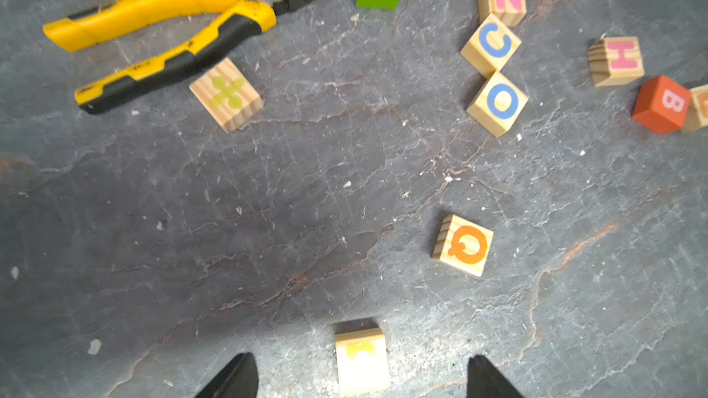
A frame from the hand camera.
the lone block at (362, 373) span across (m):
0.030
the pliers at (248, 16) camera depth (m):
0.175
est. distance the pliers at (248, 16) to the lone block at (362, 373) (m):
0.214
the lone block at (362, 373) depth (from camera) (m):
0.165
